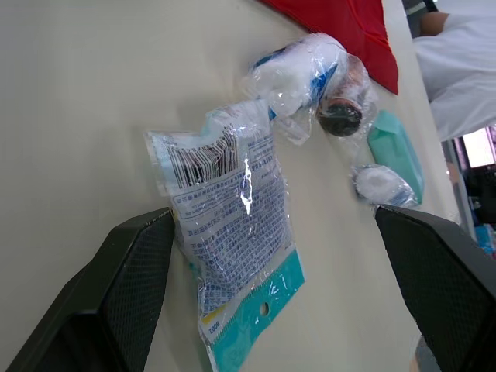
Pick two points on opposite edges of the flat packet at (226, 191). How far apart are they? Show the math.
Actual span ≈ 8.5 cm
Endpoints: (206, 117), (265, 328)
Apparent span = √((265 - 206)² + (328 - 117)²) = 219 px
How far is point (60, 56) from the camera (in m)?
0.092
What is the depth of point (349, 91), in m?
0.210
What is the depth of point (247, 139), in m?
0.115
